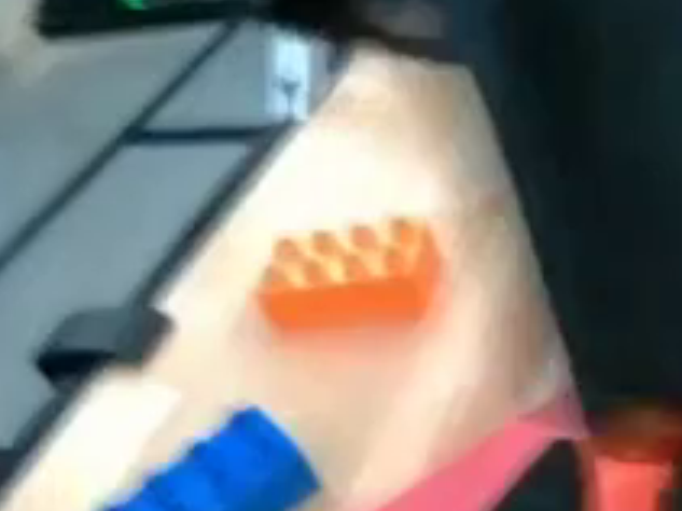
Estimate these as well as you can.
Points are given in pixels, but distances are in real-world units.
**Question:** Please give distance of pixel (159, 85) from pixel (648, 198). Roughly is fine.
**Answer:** 306 centimeters

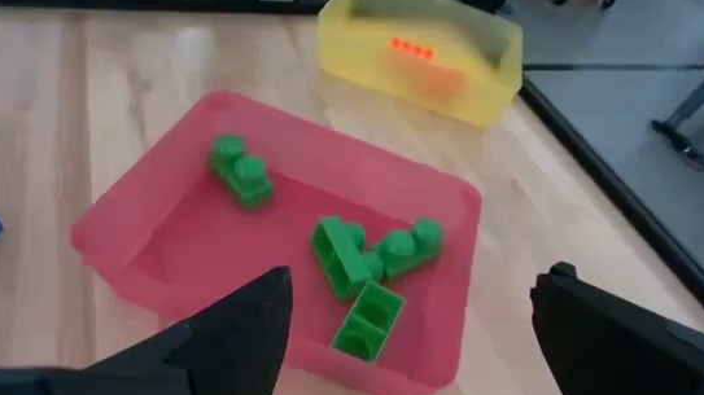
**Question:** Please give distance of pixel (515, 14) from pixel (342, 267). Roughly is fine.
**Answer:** 328 centimeters

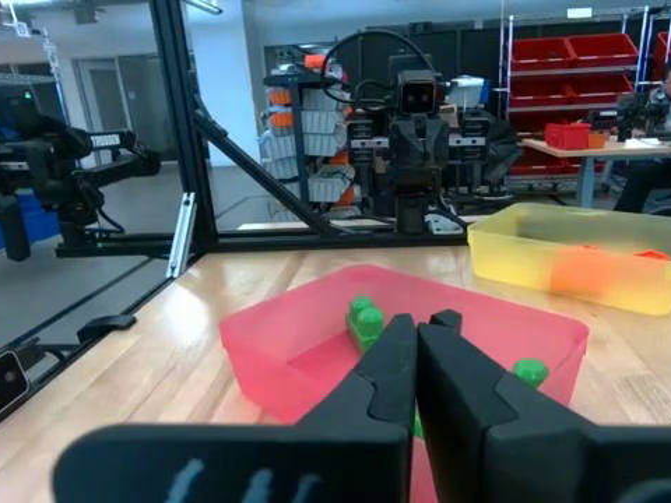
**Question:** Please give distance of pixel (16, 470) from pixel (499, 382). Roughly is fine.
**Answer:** 40 centimeters

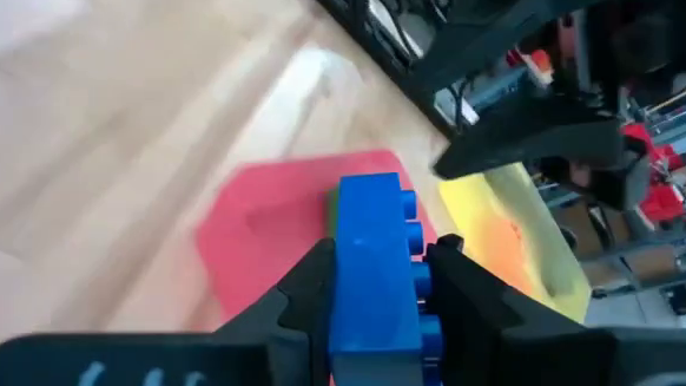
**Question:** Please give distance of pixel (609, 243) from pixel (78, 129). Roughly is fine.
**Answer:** 376 centimeters

